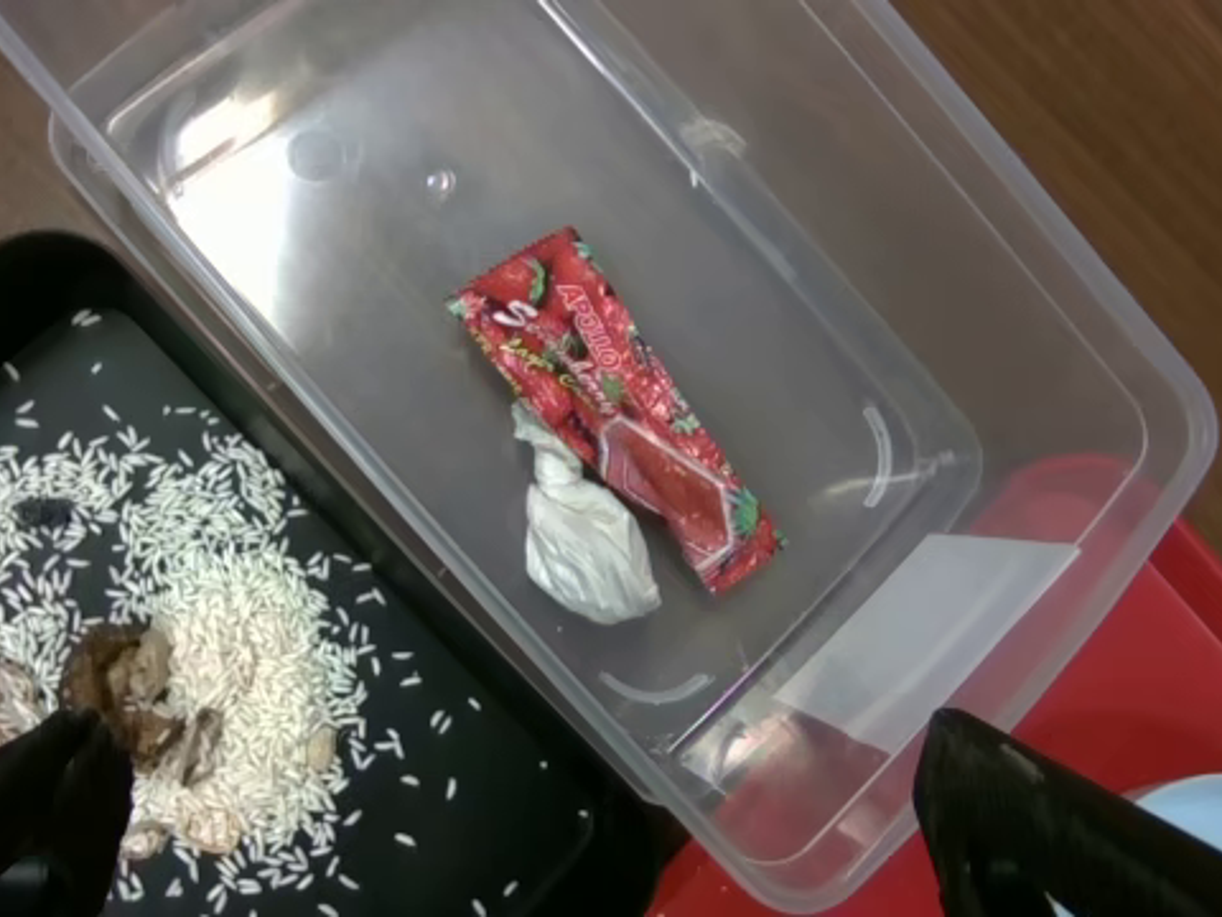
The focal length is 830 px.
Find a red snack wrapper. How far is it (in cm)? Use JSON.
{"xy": [540, 309], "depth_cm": 28.1}
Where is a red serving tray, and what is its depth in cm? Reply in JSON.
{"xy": [1187, 696], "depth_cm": 32.7}
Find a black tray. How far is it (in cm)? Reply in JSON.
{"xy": [548, 826], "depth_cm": 27.7}
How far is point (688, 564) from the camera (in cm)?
29.5
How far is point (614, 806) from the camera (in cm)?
27.6
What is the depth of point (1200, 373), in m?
0.352
